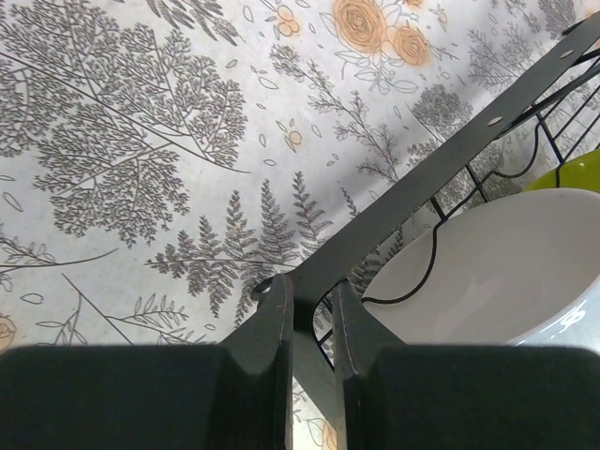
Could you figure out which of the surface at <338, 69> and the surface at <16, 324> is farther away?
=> The surface at <338, 69>.
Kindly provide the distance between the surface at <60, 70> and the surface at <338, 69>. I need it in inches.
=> 5.6 inches.
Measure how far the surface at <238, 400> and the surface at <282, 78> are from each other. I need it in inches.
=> 8.0 inches.
